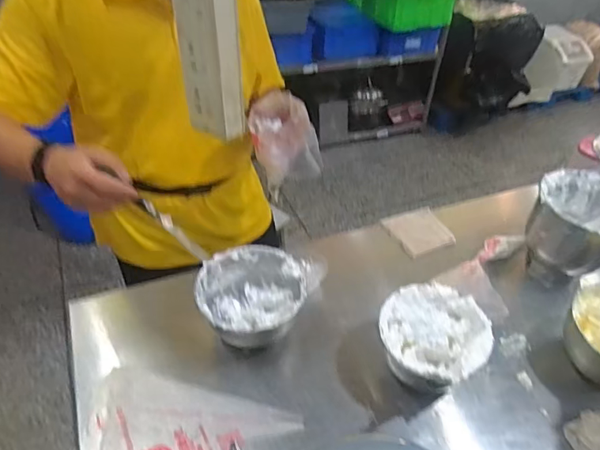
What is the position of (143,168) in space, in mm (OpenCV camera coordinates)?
(-306, -109, 942)

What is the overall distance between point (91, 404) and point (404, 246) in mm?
747

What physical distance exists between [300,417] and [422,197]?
1.849 m

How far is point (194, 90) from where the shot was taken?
468 mm

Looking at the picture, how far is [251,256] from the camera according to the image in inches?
37.74

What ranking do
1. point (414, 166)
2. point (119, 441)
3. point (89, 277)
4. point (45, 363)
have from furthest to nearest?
1. point (414, 166)
2. point (89, 277)
3. point (45, 363)
4. point (119, 441)

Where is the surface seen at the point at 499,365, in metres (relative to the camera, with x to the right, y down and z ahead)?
(0.407, 0.287, 0.883)

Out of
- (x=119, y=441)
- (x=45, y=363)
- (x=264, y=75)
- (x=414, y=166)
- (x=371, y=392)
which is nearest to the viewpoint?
(x=119, y=441)

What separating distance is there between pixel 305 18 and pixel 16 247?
5.396ft

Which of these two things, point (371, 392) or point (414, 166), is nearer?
point (371, 392)

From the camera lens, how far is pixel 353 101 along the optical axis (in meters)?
2.618

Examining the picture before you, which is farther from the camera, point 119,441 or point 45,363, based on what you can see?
point 45,363

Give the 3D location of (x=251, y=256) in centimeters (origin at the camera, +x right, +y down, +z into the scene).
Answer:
(-10.0, 6.6, 95.9)

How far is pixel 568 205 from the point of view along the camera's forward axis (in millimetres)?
1087

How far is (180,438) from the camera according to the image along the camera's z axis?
778 millimetres

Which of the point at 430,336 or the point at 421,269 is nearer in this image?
the point at 430,336

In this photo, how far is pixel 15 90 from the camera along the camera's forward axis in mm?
833

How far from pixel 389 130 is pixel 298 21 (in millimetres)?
844

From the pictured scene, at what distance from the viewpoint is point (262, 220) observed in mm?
1208

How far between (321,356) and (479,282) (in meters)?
0.392

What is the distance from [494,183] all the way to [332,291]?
75.14 inches

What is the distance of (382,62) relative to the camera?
2527 millimetres

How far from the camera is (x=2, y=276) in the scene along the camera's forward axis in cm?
197.0
